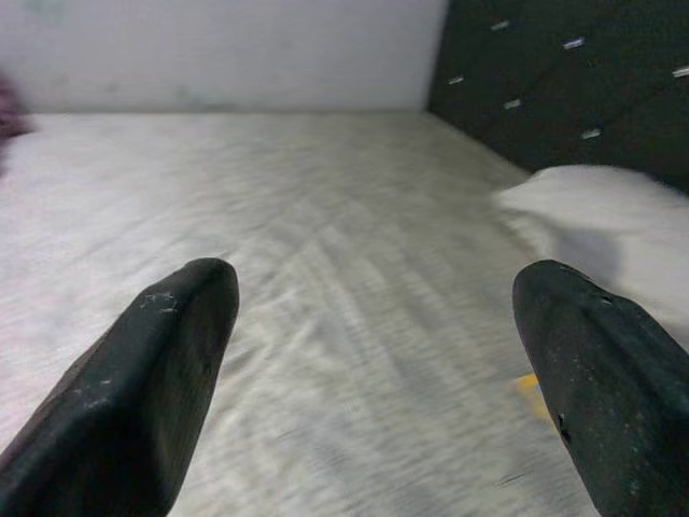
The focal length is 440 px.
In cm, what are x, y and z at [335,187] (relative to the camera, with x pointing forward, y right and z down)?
(100.7, -2.6, -16.1)

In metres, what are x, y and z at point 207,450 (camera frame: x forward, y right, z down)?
(0.468, -0.150, 0.207)

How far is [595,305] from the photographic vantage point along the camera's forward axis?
0.07m

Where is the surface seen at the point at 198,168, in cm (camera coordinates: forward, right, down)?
(99.8, -33.8, -20.4)

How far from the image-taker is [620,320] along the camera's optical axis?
71 mm

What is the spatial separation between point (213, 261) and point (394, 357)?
1.759 feet

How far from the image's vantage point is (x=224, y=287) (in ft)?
0.32

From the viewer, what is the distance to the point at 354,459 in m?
0.48

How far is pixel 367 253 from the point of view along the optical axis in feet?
2.64

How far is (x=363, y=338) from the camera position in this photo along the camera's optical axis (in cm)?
62.7

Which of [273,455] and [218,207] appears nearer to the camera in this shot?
[273,455]

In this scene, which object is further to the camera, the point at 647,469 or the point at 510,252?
the point at 510,252

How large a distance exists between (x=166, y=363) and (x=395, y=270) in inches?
28.21

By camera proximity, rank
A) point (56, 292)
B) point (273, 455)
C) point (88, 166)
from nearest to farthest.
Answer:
point (273, 455) < point (56, 292) < point (88, 166)

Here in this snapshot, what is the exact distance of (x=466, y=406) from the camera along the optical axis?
1.813 feet

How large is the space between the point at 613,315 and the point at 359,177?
1016 mm

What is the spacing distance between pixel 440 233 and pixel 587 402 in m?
0.84

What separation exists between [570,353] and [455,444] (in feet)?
1.58

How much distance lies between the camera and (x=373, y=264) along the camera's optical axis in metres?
0.78

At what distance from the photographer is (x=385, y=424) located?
0.52m

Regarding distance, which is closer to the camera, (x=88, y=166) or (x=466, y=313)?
(x=466, y=313)

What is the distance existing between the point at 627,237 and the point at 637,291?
9.7 cm

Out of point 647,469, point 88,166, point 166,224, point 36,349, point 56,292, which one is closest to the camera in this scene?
point 647,469
